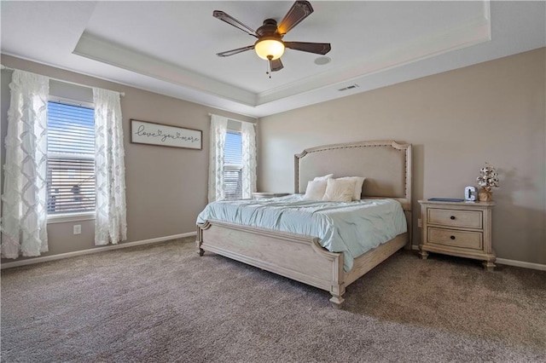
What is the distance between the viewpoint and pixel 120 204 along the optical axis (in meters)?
3.73

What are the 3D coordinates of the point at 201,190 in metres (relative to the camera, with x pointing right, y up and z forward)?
(-1.38, -0.17, 4.85)

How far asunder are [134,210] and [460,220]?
4514 millimetres

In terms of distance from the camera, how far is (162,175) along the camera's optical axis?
431cm

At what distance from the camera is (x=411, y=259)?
3211 mm

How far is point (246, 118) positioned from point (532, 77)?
4.56 metres

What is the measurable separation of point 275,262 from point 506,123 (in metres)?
3.20

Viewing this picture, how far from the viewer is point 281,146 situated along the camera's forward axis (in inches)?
215

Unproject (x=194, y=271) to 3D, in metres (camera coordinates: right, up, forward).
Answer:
(-0.88, -1.02, 2.82)

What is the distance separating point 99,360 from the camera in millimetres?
1433

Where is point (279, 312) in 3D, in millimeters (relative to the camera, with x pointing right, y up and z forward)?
(50, -1026, 1960)

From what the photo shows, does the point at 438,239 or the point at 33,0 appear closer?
the point at 33,0

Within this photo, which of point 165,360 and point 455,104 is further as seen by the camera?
point 455,104

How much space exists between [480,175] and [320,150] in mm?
2385

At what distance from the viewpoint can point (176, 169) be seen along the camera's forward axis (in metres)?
4.48

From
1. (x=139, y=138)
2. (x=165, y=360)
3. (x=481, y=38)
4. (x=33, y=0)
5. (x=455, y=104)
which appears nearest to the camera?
(x=165, y=360)

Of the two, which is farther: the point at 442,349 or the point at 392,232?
the point at 392,232

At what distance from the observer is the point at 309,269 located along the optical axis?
2221 millimetres

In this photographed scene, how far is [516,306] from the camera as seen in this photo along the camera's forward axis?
200cm

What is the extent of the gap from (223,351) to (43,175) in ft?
10.4

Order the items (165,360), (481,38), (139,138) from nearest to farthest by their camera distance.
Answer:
(165,360), (481,38), (139,138)

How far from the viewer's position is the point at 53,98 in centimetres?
325

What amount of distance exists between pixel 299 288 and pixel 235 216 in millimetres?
1074
